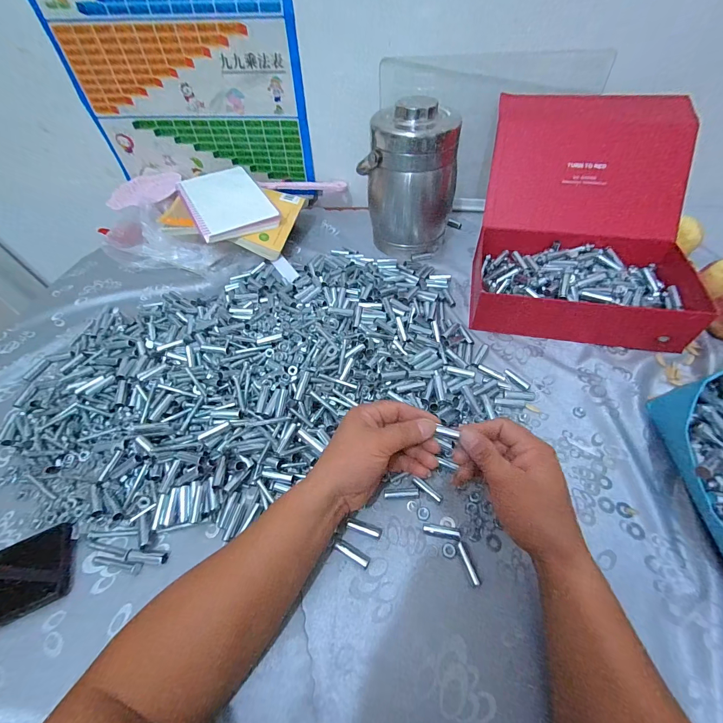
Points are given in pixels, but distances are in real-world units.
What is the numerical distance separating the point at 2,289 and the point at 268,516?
52.31 inches

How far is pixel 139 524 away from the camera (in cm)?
37.5

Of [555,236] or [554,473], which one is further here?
[555,236]

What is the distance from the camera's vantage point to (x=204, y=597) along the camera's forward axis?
0.265 m

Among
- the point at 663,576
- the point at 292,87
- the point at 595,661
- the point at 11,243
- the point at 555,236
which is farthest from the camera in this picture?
the point at 11,243

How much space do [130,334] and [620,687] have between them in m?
0.684

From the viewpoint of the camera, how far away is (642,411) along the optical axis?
1.416ft

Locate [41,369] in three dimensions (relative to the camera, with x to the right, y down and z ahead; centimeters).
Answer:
(-50.6, 1.2, 52.7)

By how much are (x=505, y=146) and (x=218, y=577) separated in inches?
28.08

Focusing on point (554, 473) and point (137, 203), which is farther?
point (137, 203)

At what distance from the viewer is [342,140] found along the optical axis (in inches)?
28.13

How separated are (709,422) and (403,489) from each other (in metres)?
0.321

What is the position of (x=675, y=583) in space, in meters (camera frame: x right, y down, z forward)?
(0.301, 0.213, 0.320)

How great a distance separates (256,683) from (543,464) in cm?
32.0

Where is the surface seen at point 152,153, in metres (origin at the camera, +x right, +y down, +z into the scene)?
(-0.476, -0.473, 0.759)

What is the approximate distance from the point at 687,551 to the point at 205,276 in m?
0.781

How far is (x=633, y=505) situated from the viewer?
0.367 meters

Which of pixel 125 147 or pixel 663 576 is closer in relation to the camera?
pixel 663 576

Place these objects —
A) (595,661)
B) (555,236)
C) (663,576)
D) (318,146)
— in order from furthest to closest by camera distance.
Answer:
1. (318,146)
2. (555,236)
3. (663,576)
4. (595,661)

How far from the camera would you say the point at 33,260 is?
42.36 inches

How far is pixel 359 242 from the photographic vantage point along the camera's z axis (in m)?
0.709

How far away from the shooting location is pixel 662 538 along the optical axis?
1.129 ft

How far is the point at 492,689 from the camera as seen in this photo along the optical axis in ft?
0.935
